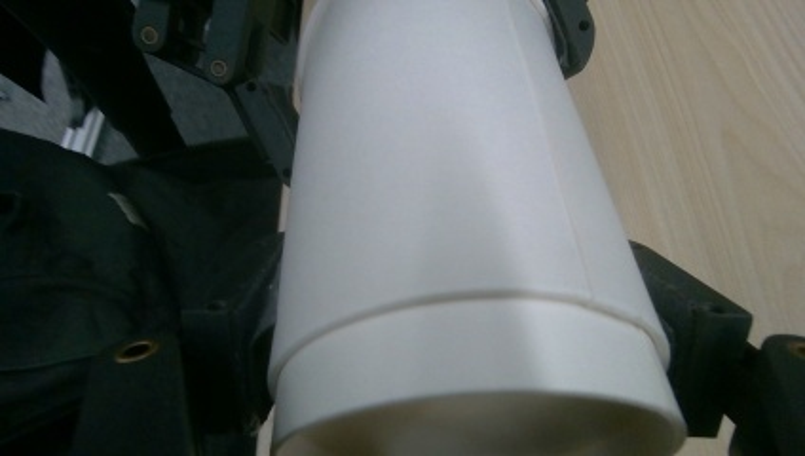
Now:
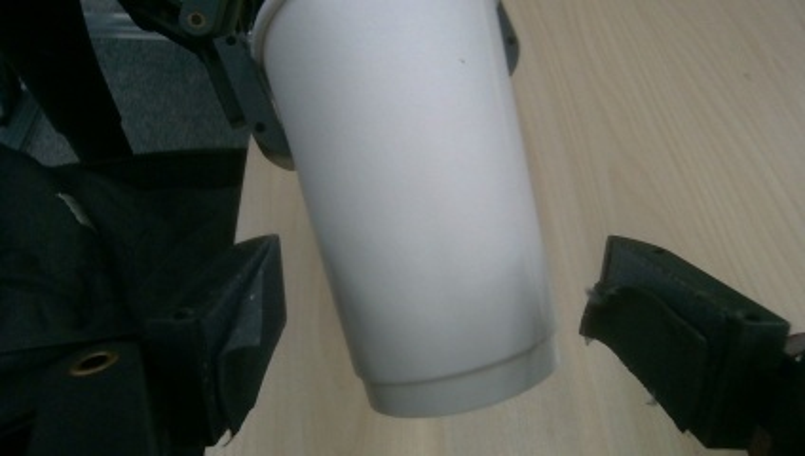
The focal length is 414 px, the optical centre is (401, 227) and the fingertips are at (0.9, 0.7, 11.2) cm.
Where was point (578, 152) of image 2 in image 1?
[678, 115]
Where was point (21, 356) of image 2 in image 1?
[77, 365]
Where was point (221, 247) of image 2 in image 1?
[250, 242]
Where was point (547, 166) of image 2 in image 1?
[639, 135]
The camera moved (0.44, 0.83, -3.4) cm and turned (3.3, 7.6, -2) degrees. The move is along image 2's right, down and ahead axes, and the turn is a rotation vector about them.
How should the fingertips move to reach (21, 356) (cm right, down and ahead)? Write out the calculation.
In image 1: (77, 365)
Lens distortion: small
Corrected for the turn = (77, 365) rotated by (-3.3, -7.6, 2) degrees = (-38, 398)
Parallax in x = -38 - 21 = -59 px
Pixels from centre = -38 - 401 = -439 px
Depth = (focal length * move right - pixels from centre * move ahead) / parallax = (414 * 0.44 - (-439) * (-3.4)) / (-59) = (182.16 - 1492.6) / (-59) = -1310.44 / (-59) = 22.2 cm
Right of the camera = (x - centre x) * depth / focal length = (21 - 401) * 22.2 / 414 = -20.4 cm
Down from the camera = (y - centre y) * depth / focal length = (356 - 227) * 22.2 / 414 = 6.9 cm
Offset = (right, down, depth) - fingertips = (-20.4, 6.9, 22.2) - (0.9, 0.7, 11.2) = (-21.3, 6.2, 11.0) cm
Would closing now pinch that exact spot? no
